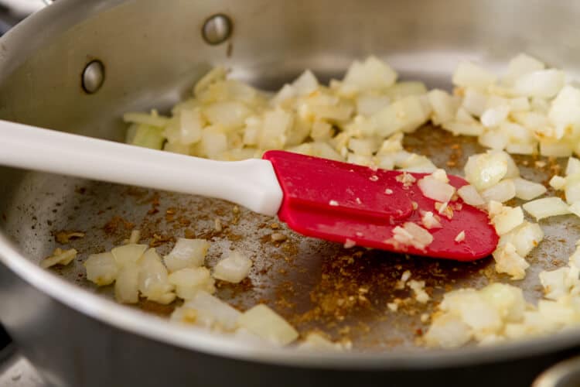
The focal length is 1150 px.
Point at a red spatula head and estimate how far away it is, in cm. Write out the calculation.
Location: (373, 207)
Opposite edges: (264, 158), (496, 241)
Size in the image = √((496 - 264)² + (241 - 158)²) = 246 px
Real size ≈ 7.6 cm
Depth = focal length × real size / size in the image = 1150 × 7.6 / 246 = 35.5 cm
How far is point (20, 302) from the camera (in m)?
0.302
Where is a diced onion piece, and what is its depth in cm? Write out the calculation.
Location: (207, 313)
Opposite edges: (175, 309), (239, 317)
Size in the image = √((239 - 175)² + (317 - 309)²) = 64 px
Real size ≈ 1.9 cm
Depth = focal length × real size / size in the image = 1150 × 1.9 / 64 = 34.1 cm
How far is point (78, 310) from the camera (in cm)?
28.5
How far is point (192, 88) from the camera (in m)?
0.444
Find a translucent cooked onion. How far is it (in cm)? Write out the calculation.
Location: (267, 325)
Opposite edges: (242, 313), (296, 338)
Size in the image = √((296 - 242)² + (338 - 313)²) = 60 px
Real size ≈ 1.7 cm
Depth = focal length × real size / size in the image = 1150 × 1.7 / 60 = 32.6 cm
